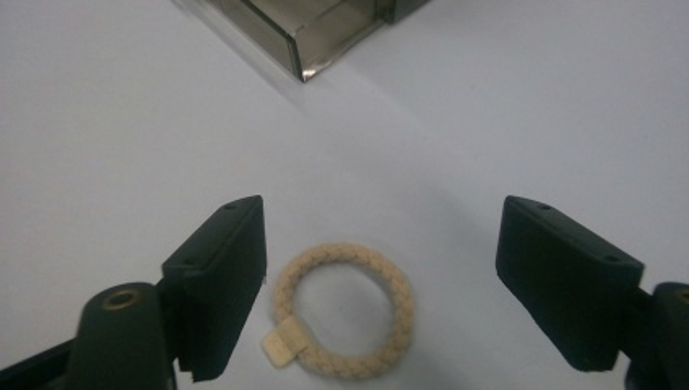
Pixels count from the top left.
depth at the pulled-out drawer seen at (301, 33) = 7.1 inches.
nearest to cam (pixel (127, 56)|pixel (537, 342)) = Pixel (537, 342).
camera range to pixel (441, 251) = 6.4 inches.
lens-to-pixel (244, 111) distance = 7.7 inches.
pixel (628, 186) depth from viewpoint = 6.9 inches.
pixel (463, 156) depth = 7.2 inches.
